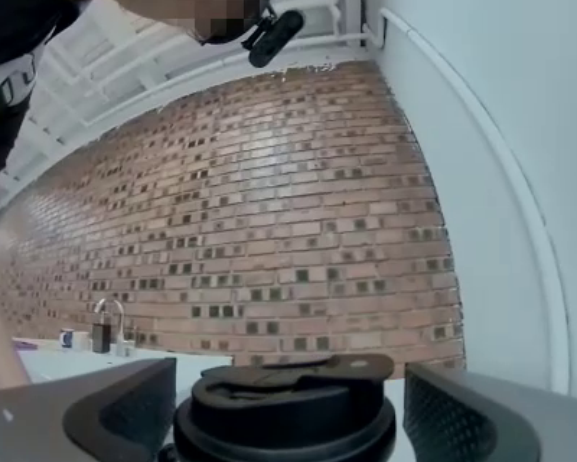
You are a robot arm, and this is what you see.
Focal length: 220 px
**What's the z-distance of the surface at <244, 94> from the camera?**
123.6 cm or so.

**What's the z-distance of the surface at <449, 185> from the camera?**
69.4 cm or so.

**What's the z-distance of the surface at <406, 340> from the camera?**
61.9 cm or so.

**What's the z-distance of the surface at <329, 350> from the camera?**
64.9 cm or so.

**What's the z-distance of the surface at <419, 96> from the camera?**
79.6 cm or so.

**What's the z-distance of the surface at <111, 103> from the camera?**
166.0 cm or so.

